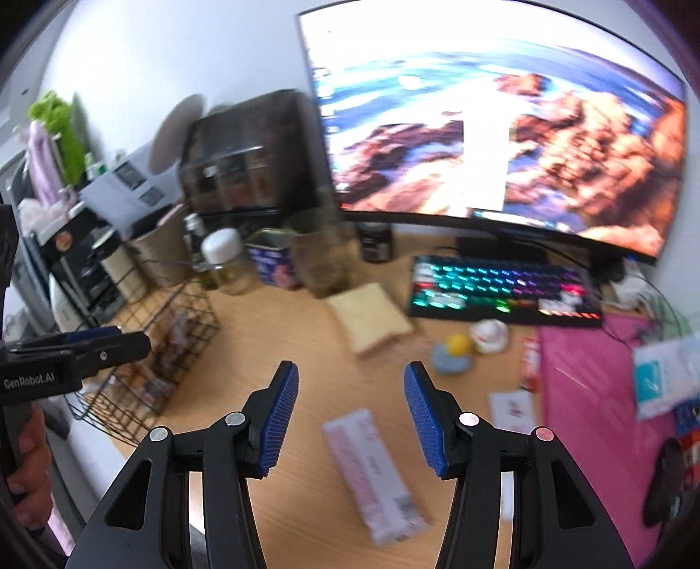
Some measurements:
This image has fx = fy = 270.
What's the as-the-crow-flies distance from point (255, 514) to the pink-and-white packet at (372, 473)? The distance of point (255, 514) from the pink-and-white packet at (372, 473) is about 0.128 m.
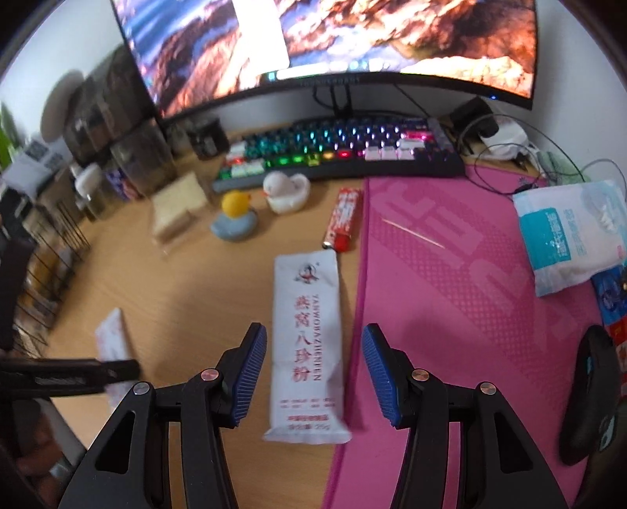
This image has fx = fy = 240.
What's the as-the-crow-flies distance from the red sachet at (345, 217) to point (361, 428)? The distance of the red sachet at (345, 217) from point (361, 428) is about 0.169 m.
